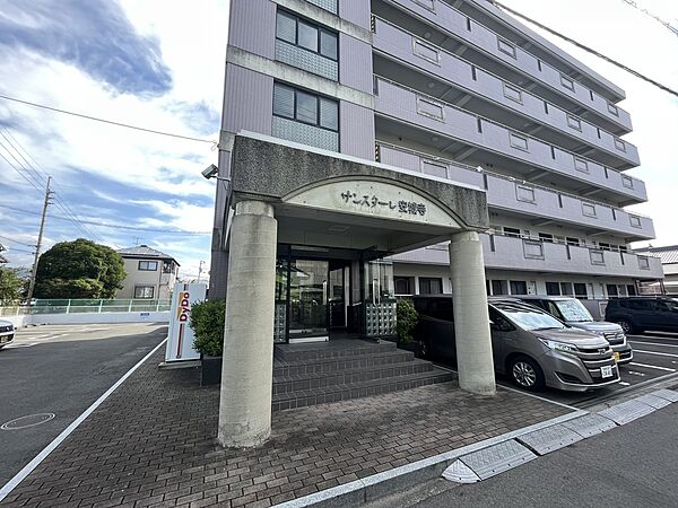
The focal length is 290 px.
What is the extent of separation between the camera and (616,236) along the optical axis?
66.2 feet

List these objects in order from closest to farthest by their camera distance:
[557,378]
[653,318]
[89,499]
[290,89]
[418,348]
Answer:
[89,499] < [557,378] < [418,348] < [290,89] < [653,318]

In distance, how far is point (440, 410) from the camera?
4.71 meters

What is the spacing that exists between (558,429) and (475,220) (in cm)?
371

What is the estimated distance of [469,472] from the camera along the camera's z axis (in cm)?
319

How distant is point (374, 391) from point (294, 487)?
9.34ft

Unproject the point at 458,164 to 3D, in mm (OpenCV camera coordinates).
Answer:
(5424, -4087, 13203)

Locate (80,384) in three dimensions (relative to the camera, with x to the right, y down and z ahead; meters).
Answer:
(-5.92, 2.99, 6.66)

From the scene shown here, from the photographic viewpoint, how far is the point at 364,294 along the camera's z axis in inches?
332

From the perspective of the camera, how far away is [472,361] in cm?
560

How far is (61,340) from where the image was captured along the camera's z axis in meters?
13.6

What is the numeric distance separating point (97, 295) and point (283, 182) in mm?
29309

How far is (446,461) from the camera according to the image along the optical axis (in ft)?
10.8

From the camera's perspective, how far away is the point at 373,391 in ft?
17.8

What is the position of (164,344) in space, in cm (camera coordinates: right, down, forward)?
(-755, 393, 1255)

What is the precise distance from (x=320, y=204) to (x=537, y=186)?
50.9 ft

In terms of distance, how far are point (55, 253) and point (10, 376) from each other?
2391cm

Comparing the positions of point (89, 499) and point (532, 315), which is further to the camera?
point (532, 315)

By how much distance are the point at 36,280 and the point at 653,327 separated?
40253 millimetres

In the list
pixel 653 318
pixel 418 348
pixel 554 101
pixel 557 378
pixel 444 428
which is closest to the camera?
pixel 444 428

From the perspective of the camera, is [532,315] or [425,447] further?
[532,315]

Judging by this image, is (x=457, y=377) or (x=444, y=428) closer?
(x=444, y=428)

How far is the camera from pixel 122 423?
14.5 feet
